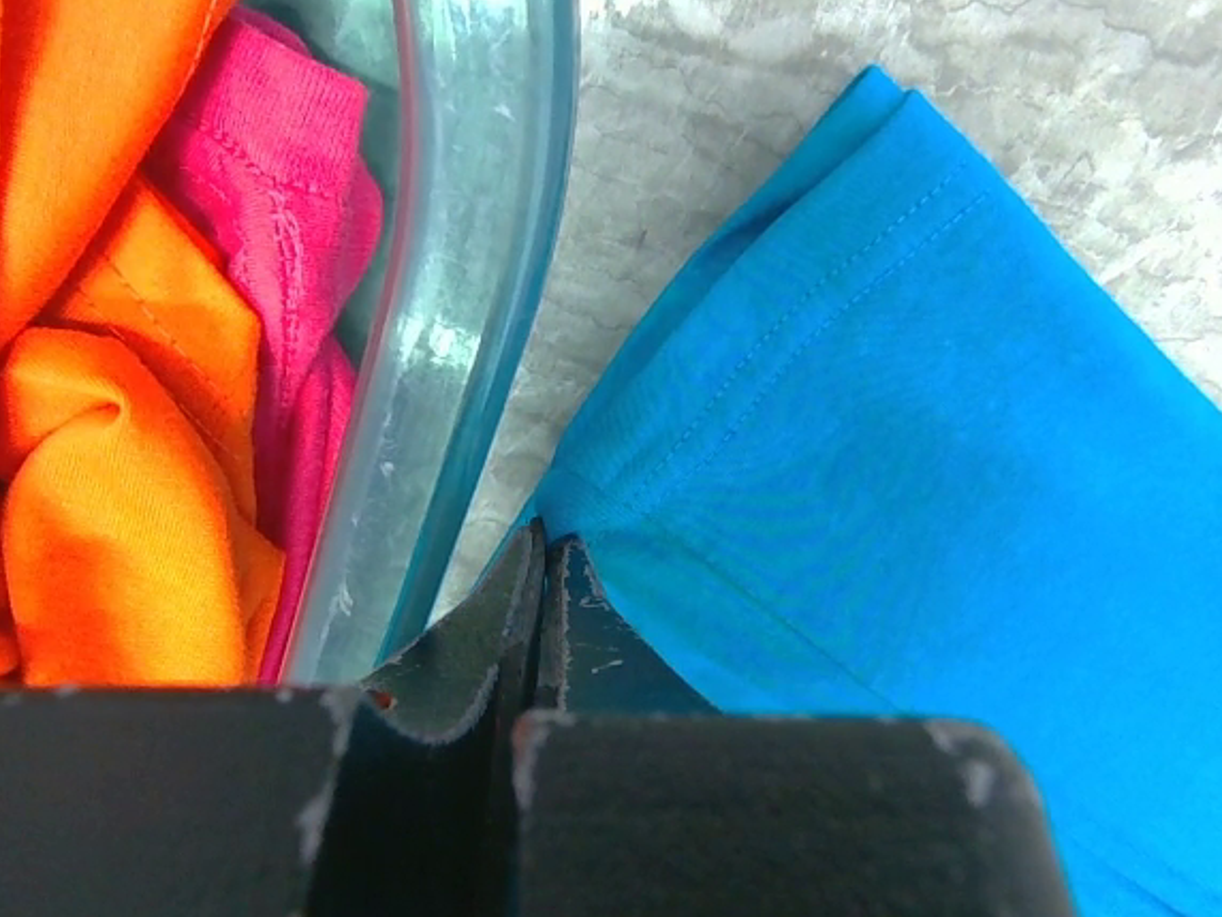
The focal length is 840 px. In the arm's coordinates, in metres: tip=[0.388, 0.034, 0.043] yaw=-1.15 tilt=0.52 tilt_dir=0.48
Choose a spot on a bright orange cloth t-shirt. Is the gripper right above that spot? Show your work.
Bright orange cloth t-shirt: pixel (77, 467)
Spot straight below the gripper: (559, 512)
Offset right in the picture ≈ -0.066 m
Offset up in the picture ≈ 0.025 m
Picture right, in the arm's axes = (cos(yaw), sin(yaw)) = (cos(-1.15), sin(-1.15)) = (0.408, -0.913)
Picture up, in the arm's axes = (-sin(yaw), cos(yaw)) = (0.913, 0.408)
Move = offset right × picture right + offset up × picture up = -0.066 × (0.408, -0.913) + 0.025 × (0.913, 0.408) = (-0.004, 0.070) m
New position = tip + move = (0.388, 0.034) + (-0.004, 0.070) = (0.384, 0.104) m
Distance to move = √((-0.004)² + 0.070²) = 0.070 m
Lined up (within 0.02 m)? 0.070 ≥ 0.02, so no
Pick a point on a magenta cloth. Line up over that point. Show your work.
Magenta cloth: pixel (280, 167)
Spot straight below the gripper: (559, 512)
Offset right in the picture ≈ -0.043 m
Offset up in the picture ≈ 0.064 m
Picture right, in the arm's axes = (cos(yaw), sin(yaw)) = (cos(-1.15), sin(-1.15)) = (0.408, -0.913)
Picture up, in the arm's axes = (-sin(yaw), cos(yaw)) = (0.913, 0.408)
Move = offset right × picture right + offset up × picture up = -0.043 × (0.408, -0.913) + 0.064 × (0.913, 0.408) = (0.041, 0.065) m
New position = tip + move = (0.388, 0.034) + (0.041, 0.065) = (0.429, 0.099) m
Distance to move = √(0.041² + 0.065²) = 0.077 m
Lined up before the move (within 0.02 m)? 0.077 ≥ 0.02, so no
